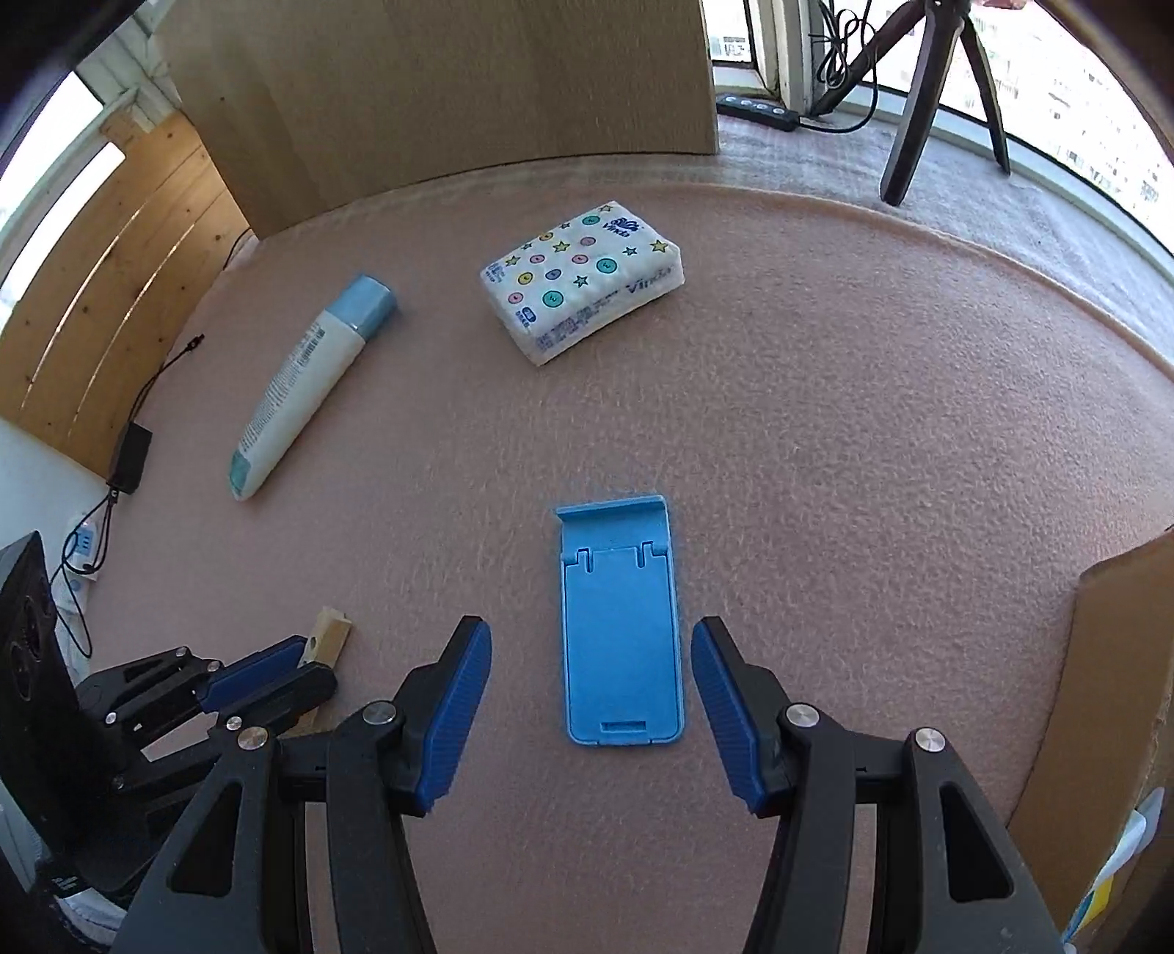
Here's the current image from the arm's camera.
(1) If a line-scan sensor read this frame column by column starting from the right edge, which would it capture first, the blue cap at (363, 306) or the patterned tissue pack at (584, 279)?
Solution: The patterned tissue pack.
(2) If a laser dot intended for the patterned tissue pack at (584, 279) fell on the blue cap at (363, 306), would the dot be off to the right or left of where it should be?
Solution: Left.
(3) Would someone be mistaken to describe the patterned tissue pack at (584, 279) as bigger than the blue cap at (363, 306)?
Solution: No.
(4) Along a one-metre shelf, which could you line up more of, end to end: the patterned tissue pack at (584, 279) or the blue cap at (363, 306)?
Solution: The blue cap.
